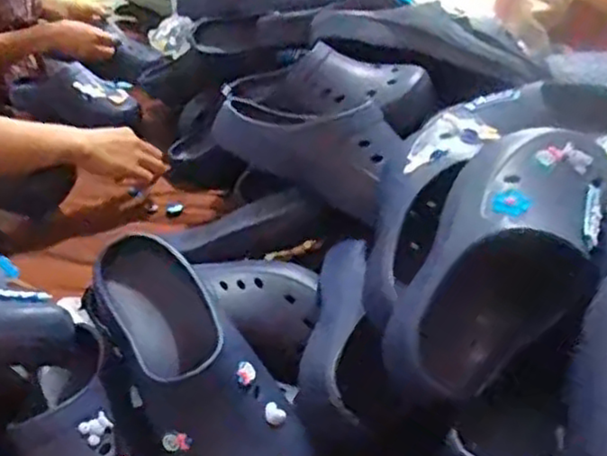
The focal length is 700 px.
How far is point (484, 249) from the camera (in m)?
0.498
